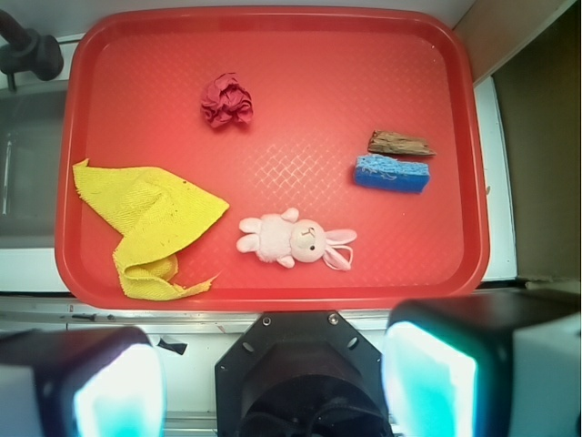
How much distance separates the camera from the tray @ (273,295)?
about 27.3 cm
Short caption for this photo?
Assorted small items on a red tray
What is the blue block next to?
A piece of wood
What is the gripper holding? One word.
Nothing
